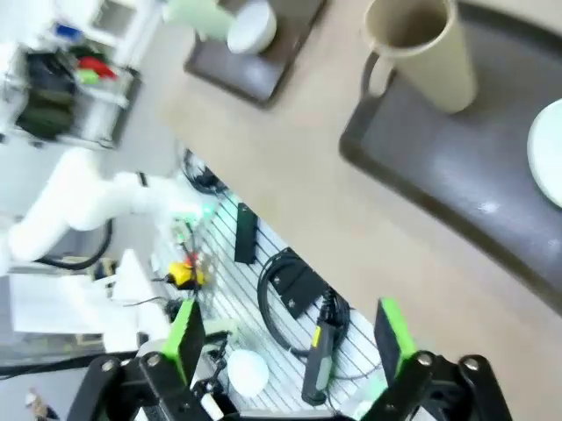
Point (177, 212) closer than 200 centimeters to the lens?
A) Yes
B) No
A) Yes
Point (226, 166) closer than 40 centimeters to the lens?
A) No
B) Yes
A) No
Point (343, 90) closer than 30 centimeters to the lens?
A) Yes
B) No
B) No
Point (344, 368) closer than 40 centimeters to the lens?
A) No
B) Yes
A) No
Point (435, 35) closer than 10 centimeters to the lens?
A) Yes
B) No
B) No
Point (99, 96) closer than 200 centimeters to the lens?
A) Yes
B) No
B) No
